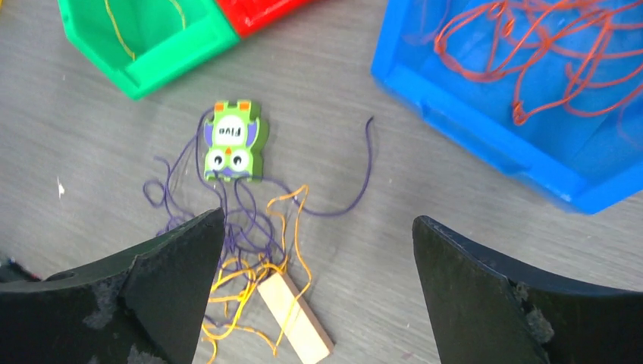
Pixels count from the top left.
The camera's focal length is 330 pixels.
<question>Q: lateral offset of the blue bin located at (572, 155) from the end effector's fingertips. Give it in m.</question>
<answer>The left/right gap between the gripper fingers and the blue bin located at (572, 155) measures 0.172 metres to the right.</answer>
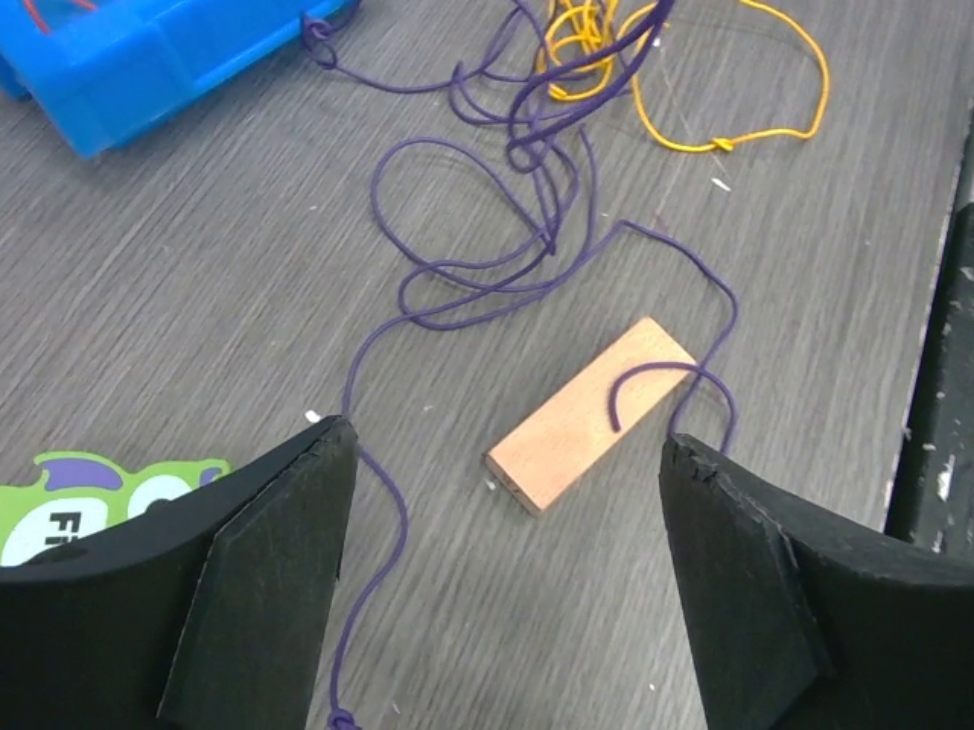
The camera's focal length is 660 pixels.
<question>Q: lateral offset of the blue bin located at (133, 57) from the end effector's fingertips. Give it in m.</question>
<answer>The left/right gap between the gripper fingers and the blue bin located at (133, 57) measures 0.118 metres to the left.</answer>
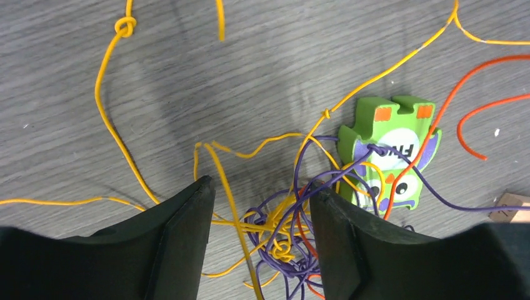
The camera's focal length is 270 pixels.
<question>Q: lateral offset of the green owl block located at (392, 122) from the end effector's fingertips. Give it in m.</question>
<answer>The left/right gap between the gripper fingers and the green owl block located at (392, 122) measures 0.070 metres to the right.</answer>
